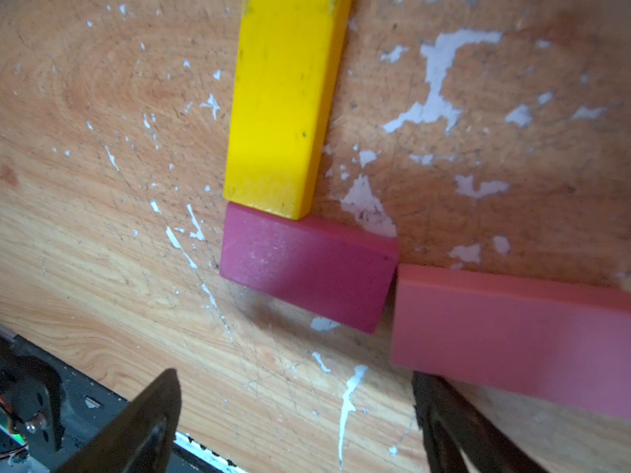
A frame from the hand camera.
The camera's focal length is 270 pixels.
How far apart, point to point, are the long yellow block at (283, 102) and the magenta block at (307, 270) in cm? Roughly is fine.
~5 cm
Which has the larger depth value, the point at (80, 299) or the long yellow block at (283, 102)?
I think the point at (80, 299).
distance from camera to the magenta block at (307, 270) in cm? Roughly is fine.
The magenta block at (307, 270) sits about 9 cm away.
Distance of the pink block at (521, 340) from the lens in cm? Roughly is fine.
Estimated at 8 cm.
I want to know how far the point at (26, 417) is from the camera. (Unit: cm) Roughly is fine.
About 19 cm from the camera.
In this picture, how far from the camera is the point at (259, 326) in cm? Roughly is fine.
The camera is 12 cm from the point at (259, 326).
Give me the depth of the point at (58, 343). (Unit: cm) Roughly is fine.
Estimated at 17 cm.
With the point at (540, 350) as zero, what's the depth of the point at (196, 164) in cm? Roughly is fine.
Around 3 cm, I think.
